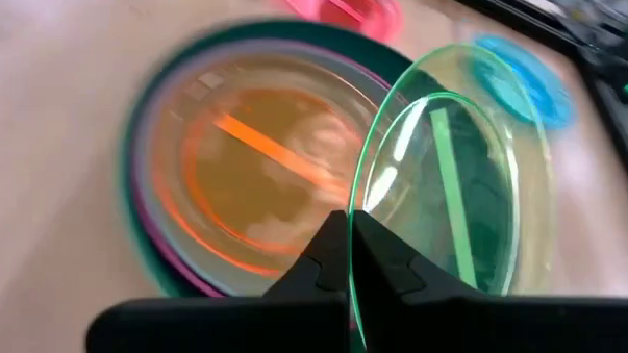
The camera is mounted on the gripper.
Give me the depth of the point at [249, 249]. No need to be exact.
173mm

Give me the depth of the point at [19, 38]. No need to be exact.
222mm

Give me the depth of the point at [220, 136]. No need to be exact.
204mm

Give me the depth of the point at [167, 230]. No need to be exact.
157mm

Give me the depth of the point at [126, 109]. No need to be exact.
224mm

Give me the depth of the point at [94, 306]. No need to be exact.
163mm

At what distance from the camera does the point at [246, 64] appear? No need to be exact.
225mm

